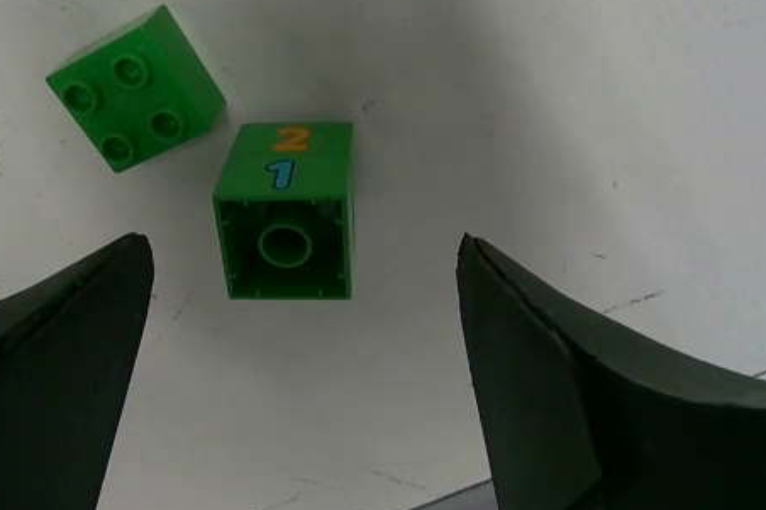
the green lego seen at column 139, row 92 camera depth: 6.6 in.
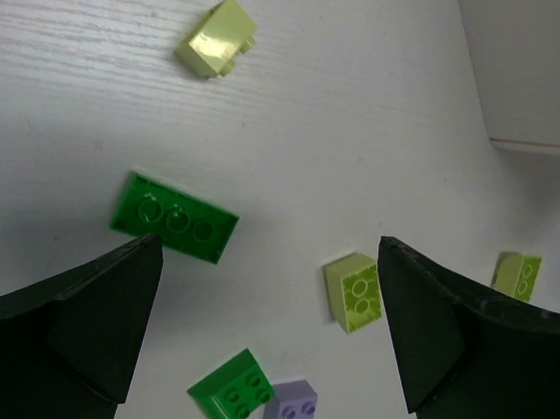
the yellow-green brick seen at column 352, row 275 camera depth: 10.6 in.
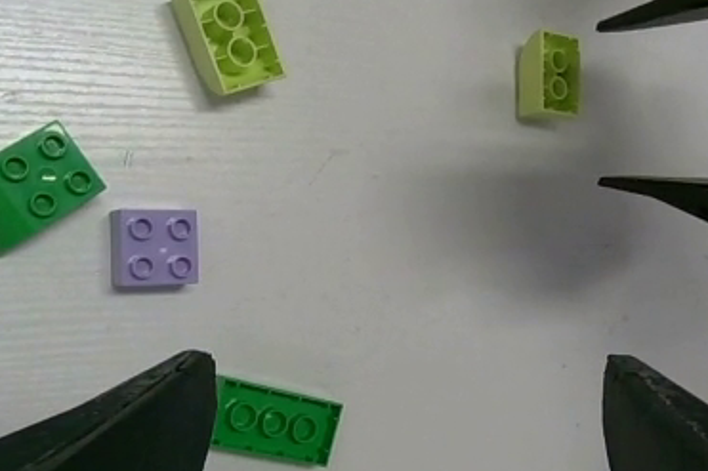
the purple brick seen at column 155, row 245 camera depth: 12.2 in.
